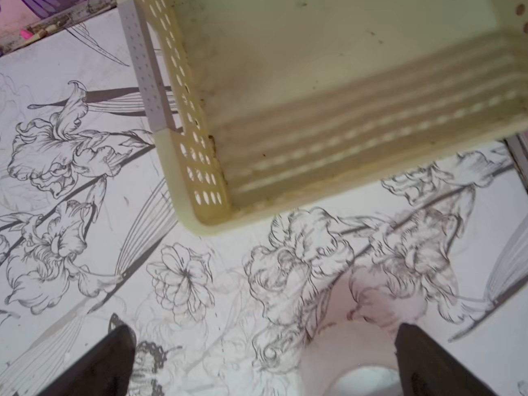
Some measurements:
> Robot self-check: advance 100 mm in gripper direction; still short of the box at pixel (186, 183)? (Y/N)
N
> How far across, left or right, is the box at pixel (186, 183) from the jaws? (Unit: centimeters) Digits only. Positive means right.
-4.7
